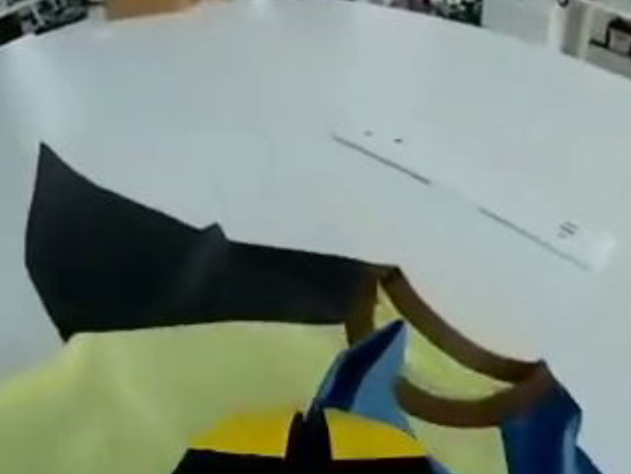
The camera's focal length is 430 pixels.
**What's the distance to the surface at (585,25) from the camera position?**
213 centimeters

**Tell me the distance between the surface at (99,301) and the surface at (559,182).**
42 centimeters

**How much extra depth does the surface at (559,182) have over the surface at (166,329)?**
12 centimeters

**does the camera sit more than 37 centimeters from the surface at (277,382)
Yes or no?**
no

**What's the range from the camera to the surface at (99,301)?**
28 centimeters

